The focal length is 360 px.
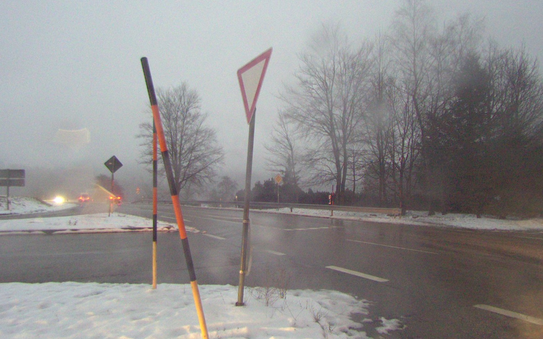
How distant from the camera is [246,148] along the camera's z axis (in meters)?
4.04

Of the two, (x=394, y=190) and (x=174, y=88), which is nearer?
(x=174, y=88)

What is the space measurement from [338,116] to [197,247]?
26706 mm

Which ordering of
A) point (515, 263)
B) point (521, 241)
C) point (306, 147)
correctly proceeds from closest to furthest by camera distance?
point (515, 263) → point (521, 241) → point (306, 147)

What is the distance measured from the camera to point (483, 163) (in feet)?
70.7

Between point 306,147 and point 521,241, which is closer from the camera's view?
point 521,241

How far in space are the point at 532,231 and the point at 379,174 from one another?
14.6 metres

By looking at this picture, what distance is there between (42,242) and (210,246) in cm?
412

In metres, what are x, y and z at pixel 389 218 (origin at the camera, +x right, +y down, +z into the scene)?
(6.51, 2.60, 19.79)

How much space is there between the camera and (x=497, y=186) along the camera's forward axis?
2349 cm

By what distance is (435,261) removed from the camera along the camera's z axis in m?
7.85

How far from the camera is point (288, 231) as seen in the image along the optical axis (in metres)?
12.3

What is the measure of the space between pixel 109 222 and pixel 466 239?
39.0 feet

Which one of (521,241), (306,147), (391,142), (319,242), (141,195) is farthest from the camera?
(141,195)

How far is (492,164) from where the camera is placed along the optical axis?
23.7 meters

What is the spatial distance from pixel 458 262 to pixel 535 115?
21109 millimetres

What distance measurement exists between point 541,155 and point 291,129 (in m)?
18.8

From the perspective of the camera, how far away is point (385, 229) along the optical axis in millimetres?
13759

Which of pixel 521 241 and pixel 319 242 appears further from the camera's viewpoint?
pixel 521 241

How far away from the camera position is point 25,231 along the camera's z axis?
1028 centimetres

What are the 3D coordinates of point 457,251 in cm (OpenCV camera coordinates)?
(480, 205, 933)

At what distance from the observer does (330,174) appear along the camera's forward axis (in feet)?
108

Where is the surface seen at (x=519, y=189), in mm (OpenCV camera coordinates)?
(16541, 1321, 24469)
